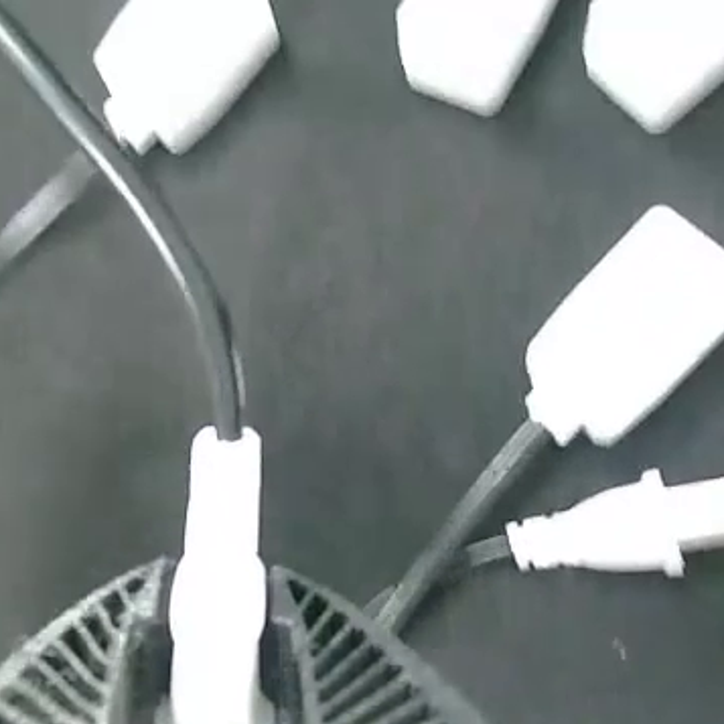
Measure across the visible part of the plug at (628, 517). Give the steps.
Physical span ≈ 2.1 cm
Endpoints: (625, 570), (630, 485)
Span in the image = √((630 − 625)² + (570 − 485)²) = 85 px
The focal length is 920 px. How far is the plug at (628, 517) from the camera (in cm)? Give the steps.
Depth = focal length × physical span ÷ span in the image = 920 × 2.1 ÷ 85 = 22.7 cm
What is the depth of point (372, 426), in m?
0.249
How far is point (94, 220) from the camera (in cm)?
28.0
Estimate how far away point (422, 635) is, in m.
0.237
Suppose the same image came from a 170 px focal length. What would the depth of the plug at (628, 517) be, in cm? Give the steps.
Depth = focal length × physical span ÷ span in the image = 170 × 2.1 ÷ 85 = 4.2 cm
